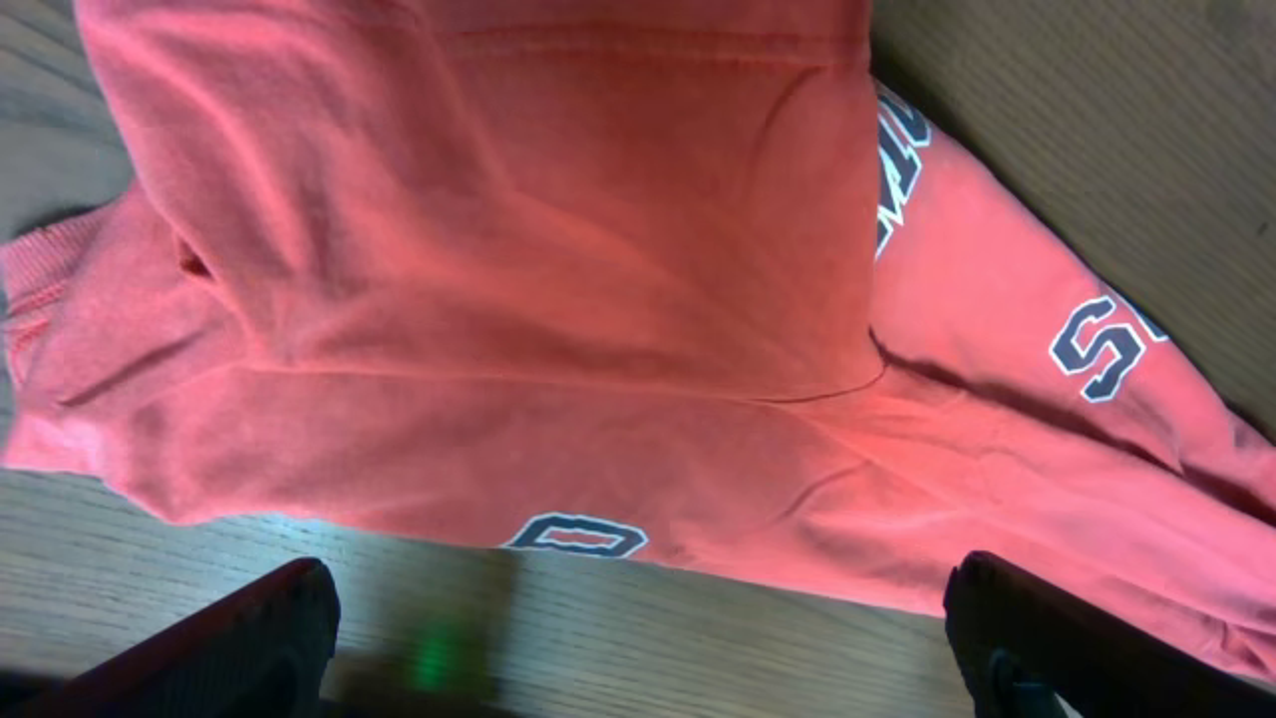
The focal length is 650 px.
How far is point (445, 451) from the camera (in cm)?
20.4
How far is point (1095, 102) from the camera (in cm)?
22.3
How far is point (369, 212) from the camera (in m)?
0.170
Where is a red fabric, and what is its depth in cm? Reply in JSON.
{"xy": [467, 302], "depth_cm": 18.6}
